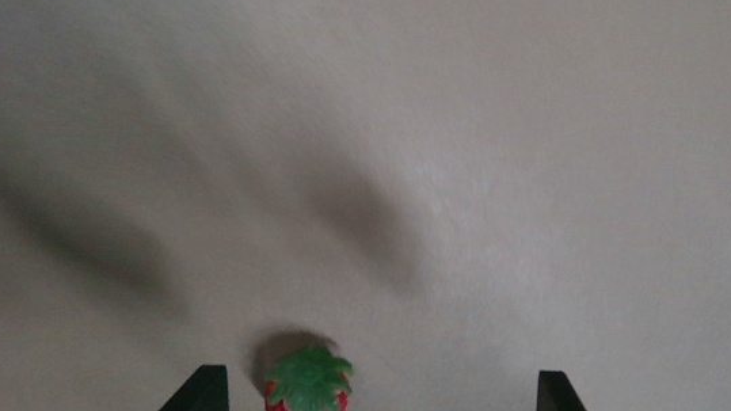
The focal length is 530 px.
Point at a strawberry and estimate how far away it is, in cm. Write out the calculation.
Position in the image: (308, 391)
Endpoints: (267, 382), (346, 401)
Size in the image = sqrt((346 - 267)**2 + (401 - 382)**2) = 81 px
Actual size ~ 2.9 cm
Depth = focal length * actual size / size in the image = 530 * 2.9 / 81 = 19.0 cm
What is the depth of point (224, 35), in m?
0.167
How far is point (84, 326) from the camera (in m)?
0.176
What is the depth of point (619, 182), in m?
0.213
